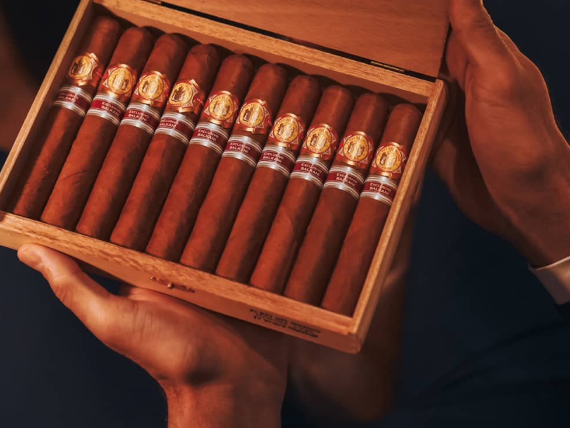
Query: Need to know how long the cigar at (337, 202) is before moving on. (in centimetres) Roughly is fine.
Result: 13 centimetres or so.
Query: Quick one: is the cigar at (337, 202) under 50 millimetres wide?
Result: Yes.
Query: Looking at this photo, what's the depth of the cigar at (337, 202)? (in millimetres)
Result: Estimated at 547 millimetres.
